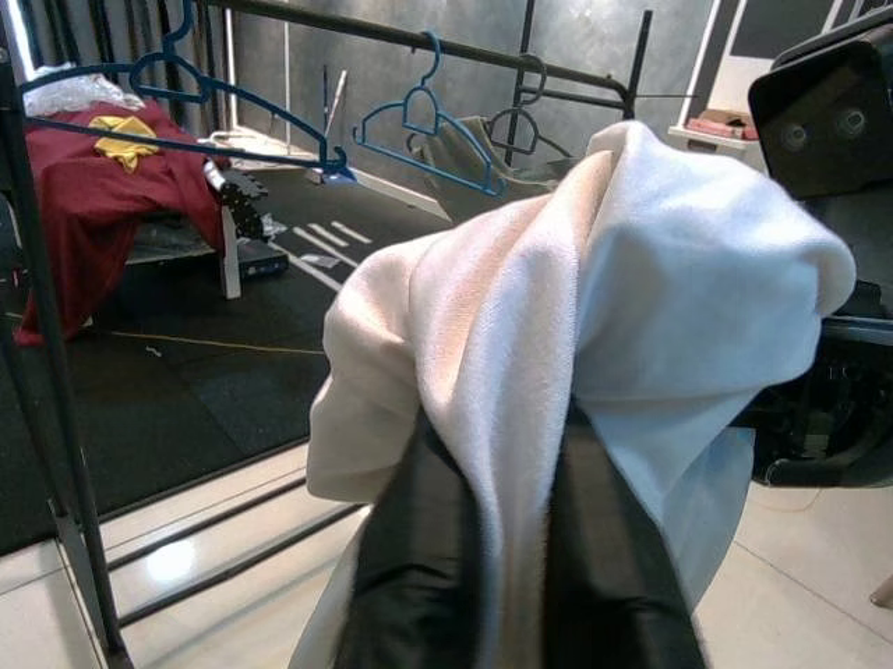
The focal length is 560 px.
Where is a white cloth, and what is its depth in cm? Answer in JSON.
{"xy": [664, 286], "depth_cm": 8.4}
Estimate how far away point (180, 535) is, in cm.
97.4
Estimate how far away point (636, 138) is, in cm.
9.3
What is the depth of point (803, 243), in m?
0.089
